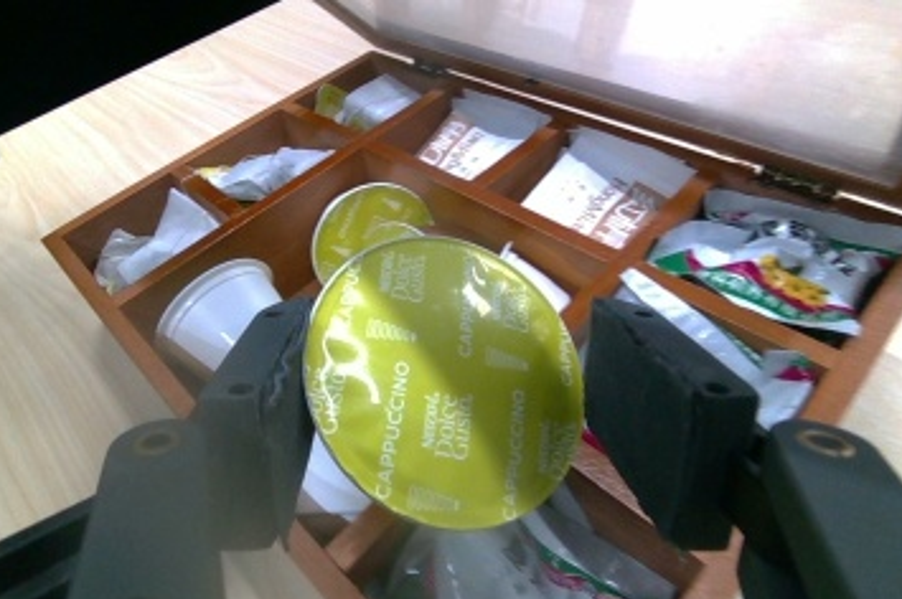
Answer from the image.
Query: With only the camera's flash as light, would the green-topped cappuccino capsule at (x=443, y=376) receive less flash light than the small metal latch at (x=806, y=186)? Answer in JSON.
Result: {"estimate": "no"}
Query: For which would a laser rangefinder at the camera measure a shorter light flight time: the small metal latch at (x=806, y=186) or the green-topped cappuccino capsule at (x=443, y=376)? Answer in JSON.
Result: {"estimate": "the green-topped cappuccino capsule"}
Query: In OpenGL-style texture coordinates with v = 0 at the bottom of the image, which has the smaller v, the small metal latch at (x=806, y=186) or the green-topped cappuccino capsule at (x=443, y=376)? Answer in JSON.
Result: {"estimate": "the green-topped cappuccino capsule"}
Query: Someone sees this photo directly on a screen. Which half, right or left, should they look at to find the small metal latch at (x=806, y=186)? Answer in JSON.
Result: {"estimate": "right"}
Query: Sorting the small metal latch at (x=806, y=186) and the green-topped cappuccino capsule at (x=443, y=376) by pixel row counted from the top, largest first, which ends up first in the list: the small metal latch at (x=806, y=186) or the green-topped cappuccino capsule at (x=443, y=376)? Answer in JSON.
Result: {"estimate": "the green-topped cappuccino capsule"}
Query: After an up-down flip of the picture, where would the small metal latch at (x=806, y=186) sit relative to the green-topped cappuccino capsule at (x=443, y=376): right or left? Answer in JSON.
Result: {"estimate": "right"}
